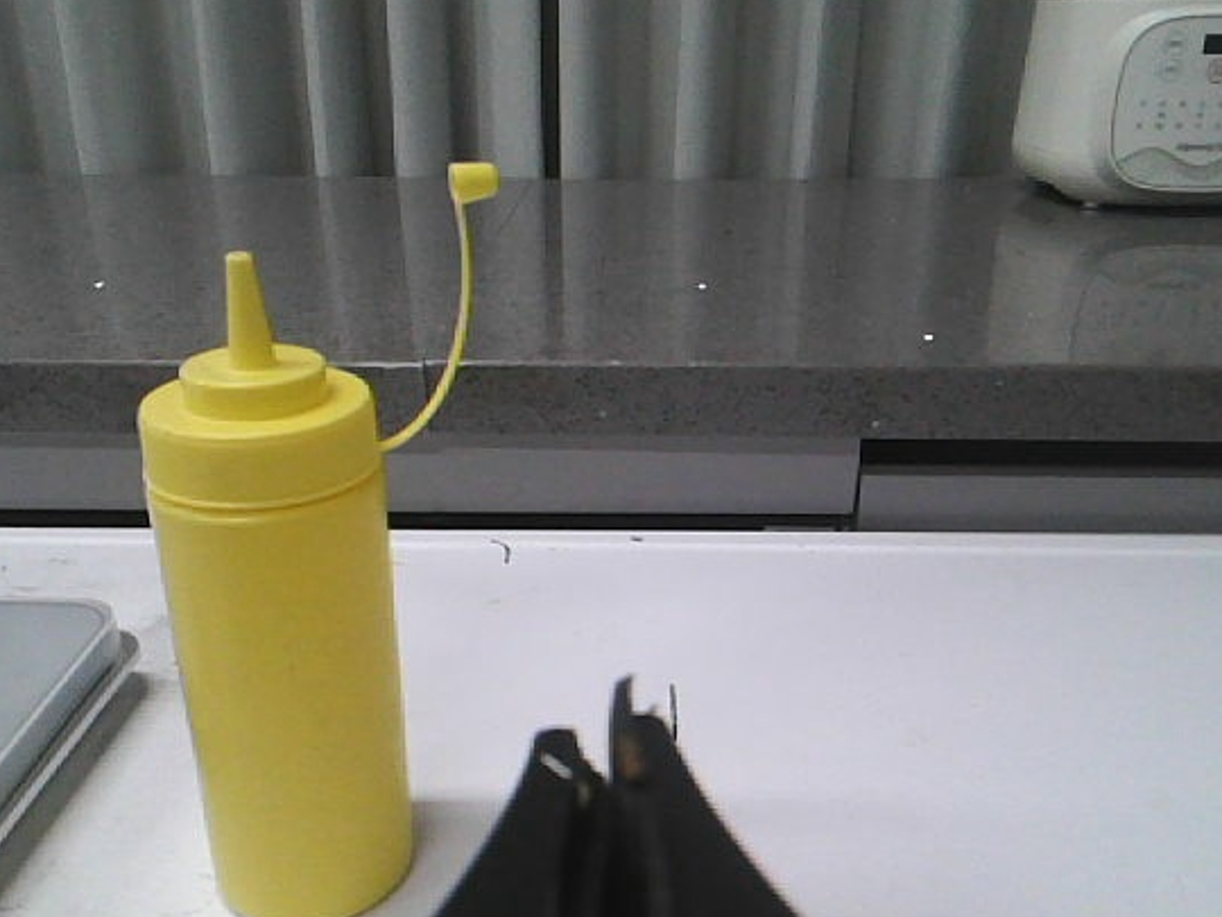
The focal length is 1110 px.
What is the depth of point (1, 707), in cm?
39.2
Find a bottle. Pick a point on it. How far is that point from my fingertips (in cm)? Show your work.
Where the fingertips would meet: at (612, 809), depth ≈ 11.7 cm
Bottle: at (261, 444), depth ≈ 28.2 cm
Forward = object depth - fingertip depth = 28.2 - 11.7 = 16.5 cm
Right of the fingertips ≈ -8.4 cm
Down from the fingertips ≈ -4.7 cm
Total distance = √(forward² + right² + down²) = √(16.5² + (-8.4)² + (-4.7)²) = 19.1 cm
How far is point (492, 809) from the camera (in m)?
0.400
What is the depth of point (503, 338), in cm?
60.8
